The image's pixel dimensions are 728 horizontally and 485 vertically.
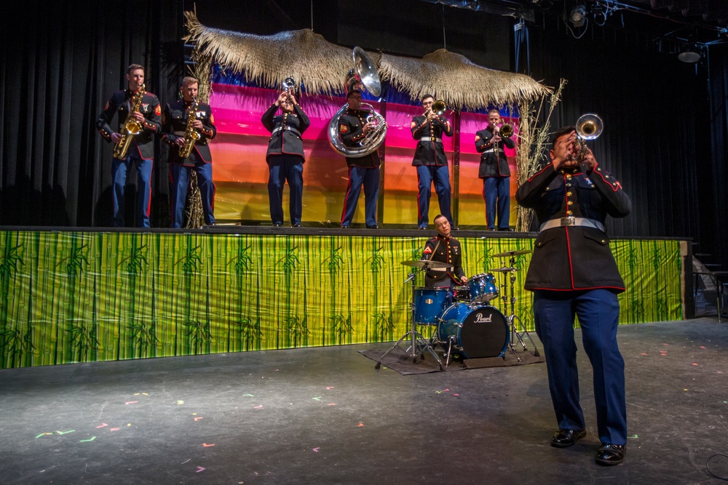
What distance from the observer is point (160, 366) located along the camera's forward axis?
16.7 feet

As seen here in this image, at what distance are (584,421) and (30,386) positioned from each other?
13.1 feet

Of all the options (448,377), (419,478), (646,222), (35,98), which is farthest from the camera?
(646,222)

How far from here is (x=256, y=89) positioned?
796 cm

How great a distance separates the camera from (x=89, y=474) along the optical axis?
2.54m

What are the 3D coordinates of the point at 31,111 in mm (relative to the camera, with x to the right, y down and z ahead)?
(-3920, -1546, 6570)

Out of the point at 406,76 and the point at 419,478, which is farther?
the point at 406,76

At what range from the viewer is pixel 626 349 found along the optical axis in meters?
5.88

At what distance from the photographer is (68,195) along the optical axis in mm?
6762

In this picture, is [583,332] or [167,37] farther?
[167,37]

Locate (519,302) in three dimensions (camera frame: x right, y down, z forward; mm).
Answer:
(2024, 777, 7254)

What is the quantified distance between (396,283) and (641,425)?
3531mm

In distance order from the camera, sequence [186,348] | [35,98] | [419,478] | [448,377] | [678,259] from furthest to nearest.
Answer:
[678,259]
[35,98]
[186,348]
[448,377]
[419,478]

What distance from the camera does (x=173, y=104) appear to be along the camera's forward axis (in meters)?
6.48

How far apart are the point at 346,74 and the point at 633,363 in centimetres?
527

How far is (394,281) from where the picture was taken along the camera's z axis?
257 inches

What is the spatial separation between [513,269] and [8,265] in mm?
4602

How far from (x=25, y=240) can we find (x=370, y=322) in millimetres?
3539

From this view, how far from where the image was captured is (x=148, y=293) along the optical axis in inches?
214

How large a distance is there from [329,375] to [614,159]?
834cm

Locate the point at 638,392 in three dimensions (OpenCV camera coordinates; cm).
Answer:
(202, 111, 411)

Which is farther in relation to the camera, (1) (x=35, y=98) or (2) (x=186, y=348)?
(1) (x=35, y=98)

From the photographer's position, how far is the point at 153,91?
728 centimetres
